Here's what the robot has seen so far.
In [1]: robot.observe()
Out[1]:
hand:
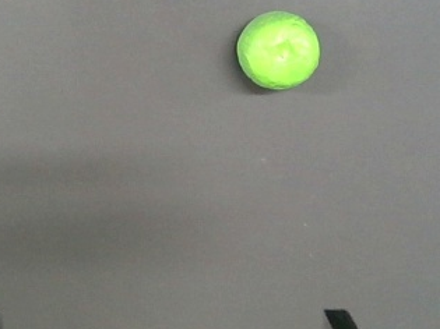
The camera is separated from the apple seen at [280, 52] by 47.5 cm.
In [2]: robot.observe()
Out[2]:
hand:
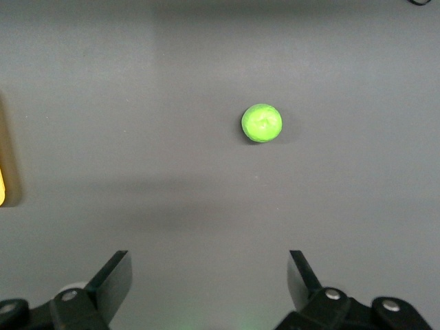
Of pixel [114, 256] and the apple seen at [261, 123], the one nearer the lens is pixel [114, 256].
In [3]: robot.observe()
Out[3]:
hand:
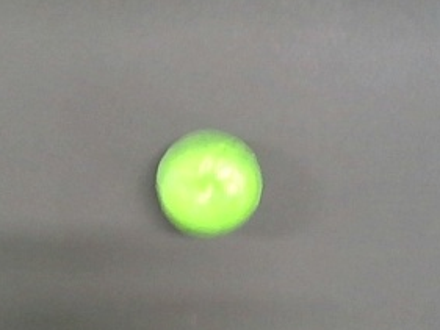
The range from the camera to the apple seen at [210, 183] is 39.9 cm.
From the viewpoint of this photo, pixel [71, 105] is 45.4 cm away.
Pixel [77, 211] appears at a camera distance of 46.2 cm.
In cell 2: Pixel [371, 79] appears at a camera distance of 51.2 cm.
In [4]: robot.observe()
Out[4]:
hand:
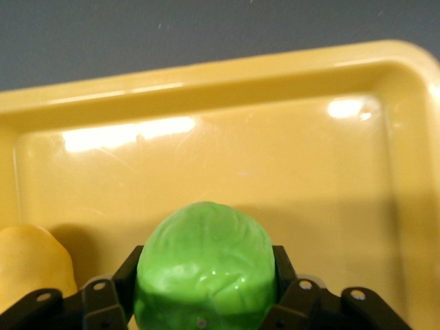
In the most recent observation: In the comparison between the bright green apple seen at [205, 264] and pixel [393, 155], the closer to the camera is the bright green apple seen at [205, 264].
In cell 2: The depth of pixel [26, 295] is 63.0 cm.
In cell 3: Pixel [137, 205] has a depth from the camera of 46.2 cm.
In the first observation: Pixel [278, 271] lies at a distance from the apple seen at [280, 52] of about 24.7 cm.
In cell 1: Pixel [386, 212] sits 58.5 cm from the camera.
